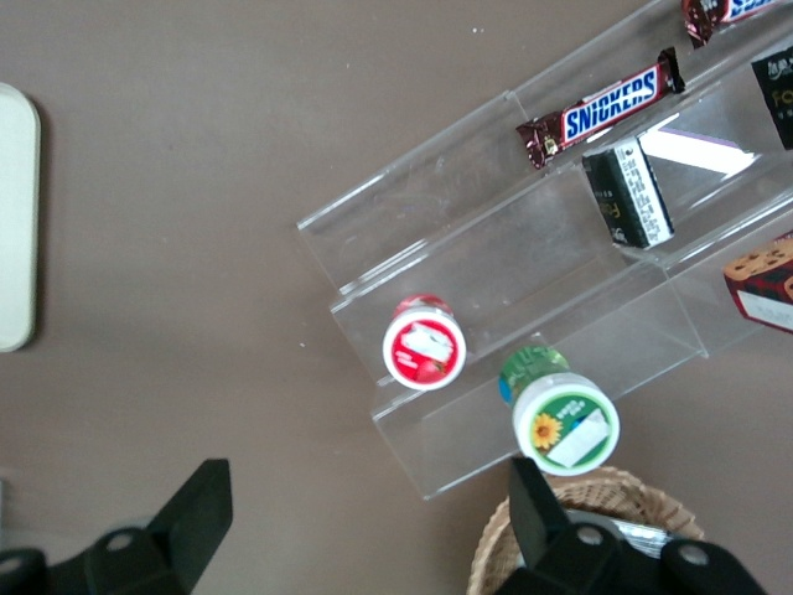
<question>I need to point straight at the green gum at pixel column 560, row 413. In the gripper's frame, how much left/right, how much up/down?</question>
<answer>9.4 cm to the right, 2.2 cm down</answer>
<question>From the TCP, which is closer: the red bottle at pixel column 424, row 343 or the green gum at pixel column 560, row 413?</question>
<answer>The green gum</answer>
